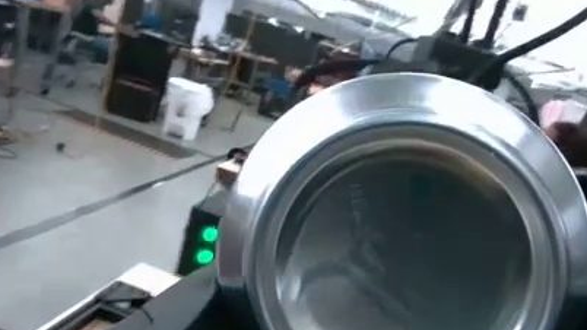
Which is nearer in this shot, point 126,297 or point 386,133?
point 386,133

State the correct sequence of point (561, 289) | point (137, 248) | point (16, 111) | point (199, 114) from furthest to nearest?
1. point (199, 114)
2. point (16, 111)
3. point (137, 248)
4. point (561, 289)

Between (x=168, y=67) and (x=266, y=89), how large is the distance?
42.89 inches

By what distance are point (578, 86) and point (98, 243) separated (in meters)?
4.532

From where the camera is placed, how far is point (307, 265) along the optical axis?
0.086 meters

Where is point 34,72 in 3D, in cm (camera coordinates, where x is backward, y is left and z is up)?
(-524.5, 265.9, 95.1)

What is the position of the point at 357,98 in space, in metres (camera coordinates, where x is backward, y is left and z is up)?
(-0.083, -0.011, 0.012)

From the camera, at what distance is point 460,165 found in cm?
7.9

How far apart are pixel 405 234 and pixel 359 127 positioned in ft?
0.069

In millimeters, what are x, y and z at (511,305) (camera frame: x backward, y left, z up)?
(-77, -38, -24)

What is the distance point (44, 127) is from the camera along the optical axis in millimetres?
4539

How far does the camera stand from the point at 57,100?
5.368 metres

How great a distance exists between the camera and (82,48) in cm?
549.3

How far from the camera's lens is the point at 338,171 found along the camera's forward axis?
8.4 cm

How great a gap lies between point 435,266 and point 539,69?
209.32 inches

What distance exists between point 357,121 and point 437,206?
0.021 meters

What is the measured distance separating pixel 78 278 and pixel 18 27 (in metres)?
2.990

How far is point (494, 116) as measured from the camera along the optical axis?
0.256ft

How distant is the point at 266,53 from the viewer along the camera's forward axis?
17.964 ft

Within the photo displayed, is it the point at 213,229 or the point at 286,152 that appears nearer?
the point at 286,152

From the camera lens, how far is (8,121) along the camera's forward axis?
4.253 meters

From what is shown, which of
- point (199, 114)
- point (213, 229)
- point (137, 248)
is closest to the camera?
point (213, 229)

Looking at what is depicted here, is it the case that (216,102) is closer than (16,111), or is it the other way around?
(16,111)
